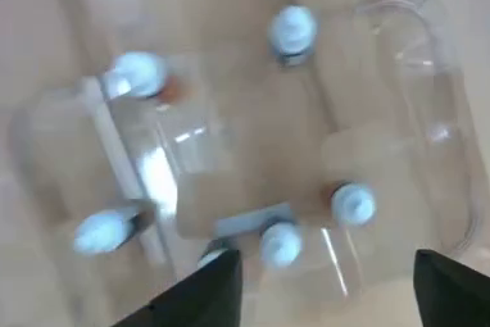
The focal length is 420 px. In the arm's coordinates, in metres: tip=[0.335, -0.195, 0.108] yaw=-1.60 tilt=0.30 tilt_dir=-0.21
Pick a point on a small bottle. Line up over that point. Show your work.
Small bottle: pixel (353, 198)
Spot straight below the gripper: (305, 220)
Gap right in the image: about 0.018 m
Gap up in the image: about 0.015 m
Image right, in the arm's axes = (cos(yaw), sin(yaw)) = (cos(-1.60), sin(-1.60)) = (-0.029, -1.000)
Image up, in the arm's axes = (-sin(yaw), cos(yaw)) = (1.000, -0.029)
Move = gap right * image right + gap up * image up = 0.018 * (-0.029, -1.000) + 0.015 * (1.000, -0.029) = (0.014, -0.018) m
Target = tip + move = (0.335, -0.195) + (0.014, -0.018) = (0.349, -0.213) m
Length of the move = sqrt(0.014^2 + (-0.018)^2) = 0.023 m
Already lined up (within 0.02 m)? 0.023 >= 0.02, so no
